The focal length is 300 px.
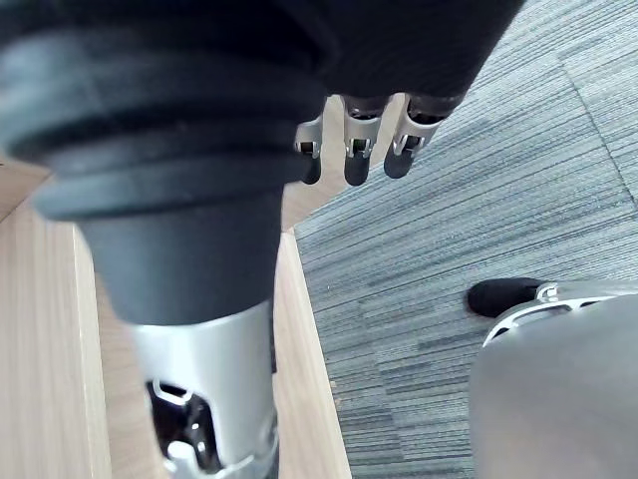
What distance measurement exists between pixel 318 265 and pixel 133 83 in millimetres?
676

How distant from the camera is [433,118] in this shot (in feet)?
0.421

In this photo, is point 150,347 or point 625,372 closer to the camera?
point 150,347

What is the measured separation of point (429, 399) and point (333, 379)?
7.70 inches

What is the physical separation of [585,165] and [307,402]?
657mm

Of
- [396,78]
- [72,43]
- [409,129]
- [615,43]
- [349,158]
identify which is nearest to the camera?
[72,43]

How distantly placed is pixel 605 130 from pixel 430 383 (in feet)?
1.712

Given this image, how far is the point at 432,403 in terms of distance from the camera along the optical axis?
21.72 inches

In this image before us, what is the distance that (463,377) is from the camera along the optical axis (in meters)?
0.532

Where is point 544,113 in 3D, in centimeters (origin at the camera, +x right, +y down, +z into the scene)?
(41.6, -24.6, 52.5)

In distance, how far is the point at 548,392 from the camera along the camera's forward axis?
0.576ft

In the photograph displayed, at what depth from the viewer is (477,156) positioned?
0.572 meters

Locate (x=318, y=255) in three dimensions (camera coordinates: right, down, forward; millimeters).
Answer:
(19, 10, 715)

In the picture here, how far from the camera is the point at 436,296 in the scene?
22.54 inches

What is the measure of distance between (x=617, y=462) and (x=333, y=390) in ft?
1.862

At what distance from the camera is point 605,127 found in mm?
479

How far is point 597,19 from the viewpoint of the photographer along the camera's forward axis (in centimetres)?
49.9

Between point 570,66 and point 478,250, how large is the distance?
35.9cm

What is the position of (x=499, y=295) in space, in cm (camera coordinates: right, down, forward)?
(31.6, 7.3, 49.7)

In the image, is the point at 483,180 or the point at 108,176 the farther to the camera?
the point at 483,180

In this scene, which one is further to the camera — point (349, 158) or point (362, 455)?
point (362, 455)

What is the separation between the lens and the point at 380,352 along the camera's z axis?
611 mm

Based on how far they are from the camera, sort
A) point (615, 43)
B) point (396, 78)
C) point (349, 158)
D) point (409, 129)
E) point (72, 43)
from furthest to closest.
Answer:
1. point (615, 43)
2. point (349, 158)
3. point (409, 129)
4. point (396, 78)
5. point (72, 43)
